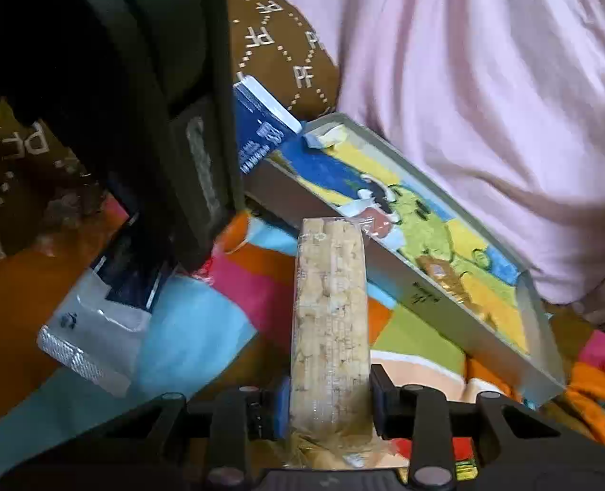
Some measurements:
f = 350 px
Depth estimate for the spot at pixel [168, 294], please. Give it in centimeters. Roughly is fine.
Roughly 19 centimeters.
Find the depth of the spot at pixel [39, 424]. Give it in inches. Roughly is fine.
I'd say 4 inches.
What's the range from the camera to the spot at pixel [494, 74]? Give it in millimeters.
Approximately 408 millimeters.
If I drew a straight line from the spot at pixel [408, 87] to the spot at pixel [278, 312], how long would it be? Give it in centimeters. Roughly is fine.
Best guess: 37 centimeters.
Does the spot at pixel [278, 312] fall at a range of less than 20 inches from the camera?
Yep.
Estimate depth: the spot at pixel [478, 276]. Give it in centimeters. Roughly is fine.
About 39 centimeters from the camera.
